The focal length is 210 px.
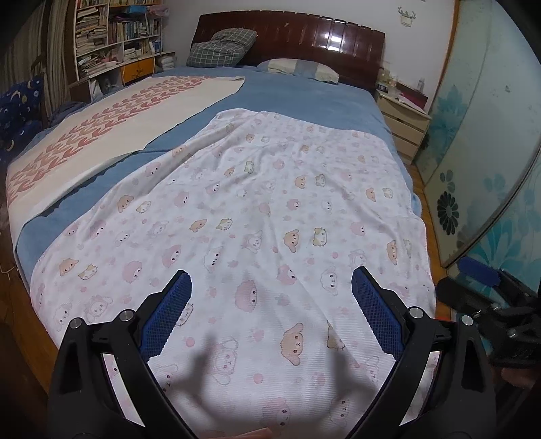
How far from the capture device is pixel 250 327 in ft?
0.532

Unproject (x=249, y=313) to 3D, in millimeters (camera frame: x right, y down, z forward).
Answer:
(-19, 90, 175)

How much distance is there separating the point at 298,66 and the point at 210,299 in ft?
5.405

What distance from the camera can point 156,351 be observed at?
0.202 ft

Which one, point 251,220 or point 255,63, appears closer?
point 251,220

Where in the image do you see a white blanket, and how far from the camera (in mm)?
(257, 216), 293 mm

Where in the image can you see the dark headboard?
(304, 37)

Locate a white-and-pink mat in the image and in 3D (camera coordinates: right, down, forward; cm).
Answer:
(112, 118), at (-63.1, -38.8, 58.3)

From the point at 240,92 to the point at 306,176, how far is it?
0.648 metres

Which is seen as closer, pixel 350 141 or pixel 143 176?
pixel 143 176

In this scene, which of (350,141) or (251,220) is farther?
(350,141)

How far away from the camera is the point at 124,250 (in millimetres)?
216

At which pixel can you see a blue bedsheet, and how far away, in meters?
(304, 98), 0.793 meters

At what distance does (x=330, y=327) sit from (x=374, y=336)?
0.162ft

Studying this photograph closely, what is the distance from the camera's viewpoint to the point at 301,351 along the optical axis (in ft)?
0.458

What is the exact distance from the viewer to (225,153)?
0.409 meters

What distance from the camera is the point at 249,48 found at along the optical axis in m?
1.350

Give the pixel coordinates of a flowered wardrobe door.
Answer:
(480,142)

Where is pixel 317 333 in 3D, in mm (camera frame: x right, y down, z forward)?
(40, 99, 150)

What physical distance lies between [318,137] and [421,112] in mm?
1356

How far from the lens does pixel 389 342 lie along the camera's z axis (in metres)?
0.062

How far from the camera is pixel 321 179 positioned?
37.8 centimetres
